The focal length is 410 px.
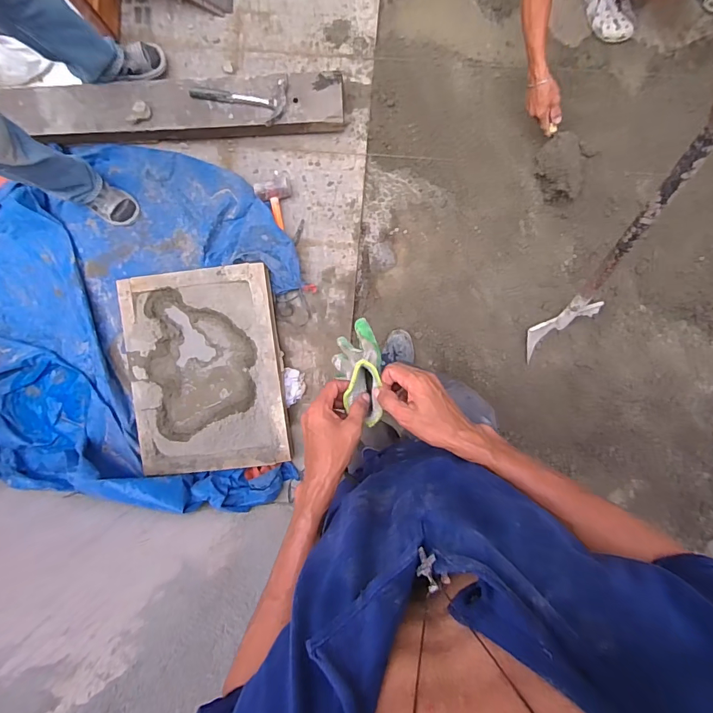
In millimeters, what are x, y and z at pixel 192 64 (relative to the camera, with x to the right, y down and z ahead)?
(-525, -935, 1328)

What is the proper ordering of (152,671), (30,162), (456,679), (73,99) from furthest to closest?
(73,99)
(30,162)
(152,671)
(456,679)

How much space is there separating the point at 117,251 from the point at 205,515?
0.910m

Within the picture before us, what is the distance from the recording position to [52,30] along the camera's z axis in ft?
3.437

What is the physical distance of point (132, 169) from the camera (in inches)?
53.36

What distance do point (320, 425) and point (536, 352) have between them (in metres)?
0.927

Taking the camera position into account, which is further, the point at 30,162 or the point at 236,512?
the point at 236,512

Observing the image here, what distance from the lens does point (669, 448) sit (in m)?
1.329

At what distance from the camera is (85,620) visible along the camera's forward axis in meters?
0.820

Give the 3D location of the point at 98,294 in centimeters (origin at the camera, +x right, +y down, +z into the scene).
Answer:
(-86.3, -20.8, 138.6)

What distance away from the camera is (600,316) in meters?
1.190

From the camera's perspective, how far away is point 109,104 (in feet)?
4.168

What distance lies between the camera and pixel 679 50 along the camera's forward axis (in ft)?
4.283

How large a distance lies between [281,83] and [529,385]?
1.159m

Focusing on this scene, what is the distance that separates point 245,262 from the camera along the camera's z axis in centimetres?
133.0

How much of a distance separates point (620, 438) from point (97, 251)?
1821 mm

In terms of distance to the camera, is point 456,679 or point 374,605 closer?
point 456,679

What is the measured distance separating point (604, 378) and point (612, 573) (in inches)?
41.53

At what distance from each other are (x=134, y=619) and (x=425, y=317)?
108.3 centimetres

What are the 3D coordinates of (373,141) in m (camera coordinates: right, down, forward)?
(0.054, -0.699, 1.344)

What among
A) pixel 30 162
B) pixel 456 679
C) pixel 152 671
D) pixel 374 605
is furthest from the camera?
pixel 30 162

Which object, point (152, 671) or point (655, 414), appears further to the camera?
point (655, 414)

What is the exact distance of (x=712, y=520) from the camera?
1323mm
